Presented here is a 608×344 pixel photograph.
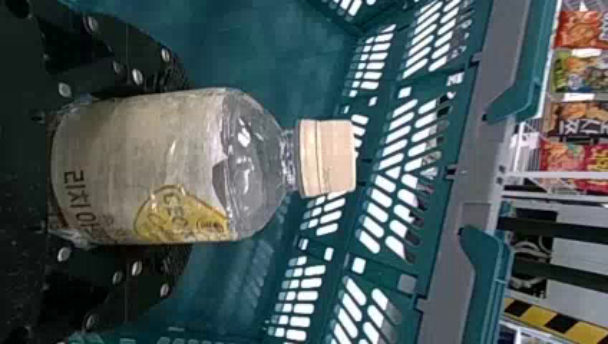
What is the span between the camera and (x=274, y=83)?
37.5cm

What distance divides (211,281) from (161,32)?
0.263m

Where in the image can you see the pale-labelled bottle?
(144, 165)

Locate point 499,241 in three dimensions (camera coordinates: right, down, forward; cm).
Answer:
(11.3, 4.2, 18.3)

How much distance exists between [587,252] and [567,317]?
327 mm

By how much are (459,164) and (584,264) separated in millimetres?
1835

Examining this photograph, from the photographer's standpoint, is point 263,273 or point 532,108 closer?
point 532,108

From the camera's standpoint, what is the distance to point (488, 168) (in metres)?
0.205

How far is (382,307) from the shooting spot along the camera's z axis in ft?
0.777

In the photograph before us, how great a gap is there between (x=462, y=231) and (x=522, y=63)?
12.2 centimetres

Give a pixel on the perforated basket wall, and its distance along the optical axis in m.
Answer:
(402, 165), 0.272 m

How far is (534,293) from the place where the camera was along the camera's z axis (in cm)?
163.1

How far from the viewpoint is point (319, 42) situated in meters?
0.404

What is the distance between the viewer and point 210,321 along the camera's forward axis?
33.7 cm

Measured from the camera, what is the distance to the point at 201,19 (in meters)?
0.327

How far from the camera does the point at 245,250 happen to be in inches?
13.94

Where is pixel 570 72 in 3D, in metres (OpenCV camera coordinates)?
(0.918, -0.346, 1.085)

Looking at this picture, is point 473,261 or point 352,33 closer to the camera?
point 473,261
